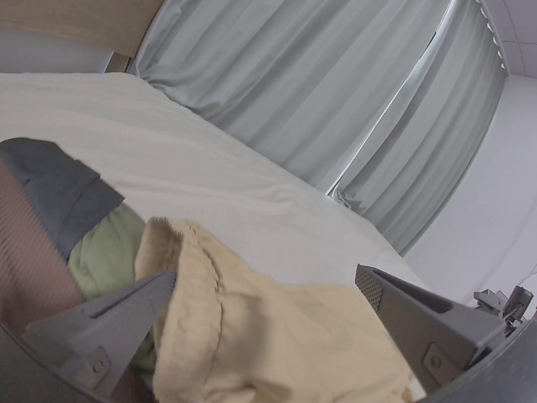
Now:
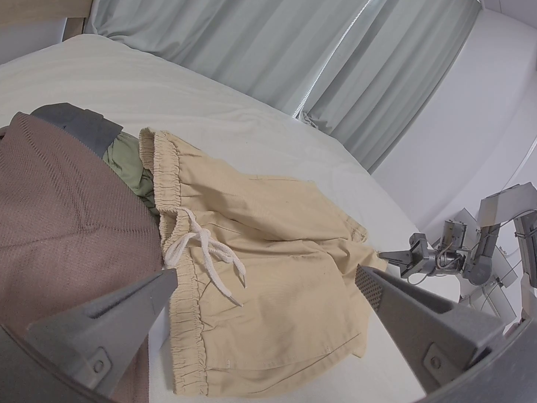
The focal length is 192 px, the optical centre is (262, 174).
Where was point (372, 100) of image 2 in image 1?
[408, 180]
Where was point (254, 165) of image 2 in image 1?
[297, 268]
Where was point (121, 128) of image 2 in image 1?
[120, 199]
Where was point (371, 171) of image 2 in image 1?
[403, 255]
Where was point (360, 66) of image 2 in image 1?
[398, 144]
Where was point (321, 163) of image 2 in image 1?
[363, 256]
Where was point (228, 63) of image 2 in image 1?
[266, 132]
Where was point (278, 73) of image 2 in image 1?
[315, 148]
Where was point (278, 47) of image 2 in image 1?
[318, 121]
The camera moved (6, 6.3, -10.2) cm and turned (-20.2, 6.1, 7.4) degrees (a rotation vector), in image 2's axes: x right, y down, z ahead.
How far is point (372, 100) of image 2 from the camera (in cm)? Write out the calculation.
In image 1: (408, 180)
Lens distortion: too large to triangulate
Depth ~ 149.6 cm
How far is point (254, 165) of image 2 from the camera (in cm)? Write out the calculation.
In image 1: (297, 268)
Lens distortion: too large to triangulate
Depth ~ 47.6 cm
